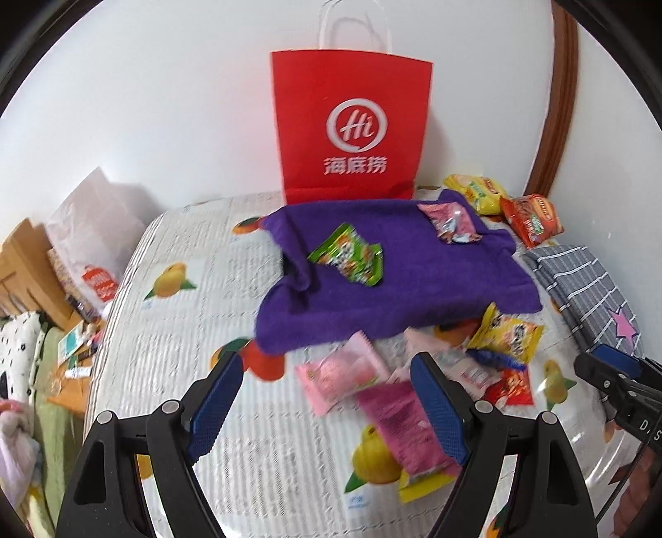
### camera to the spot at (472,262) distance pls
34.0 cm.

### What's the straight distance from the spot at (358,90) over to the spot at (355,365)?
33.8 cm.

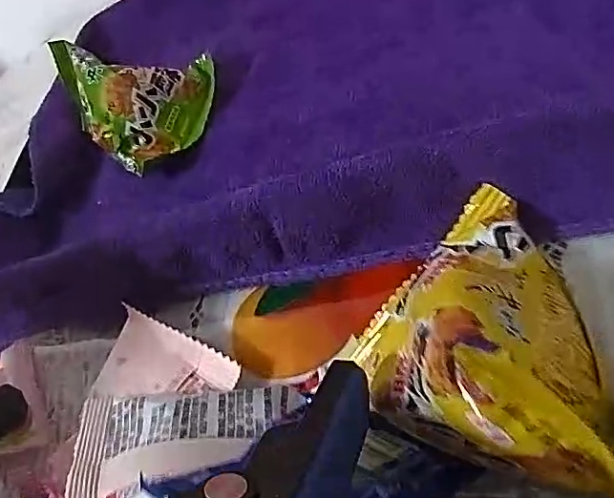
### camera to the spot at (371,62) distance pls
23.2 cm.

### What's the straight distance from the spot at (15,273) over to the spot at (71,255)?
4.5 cm.

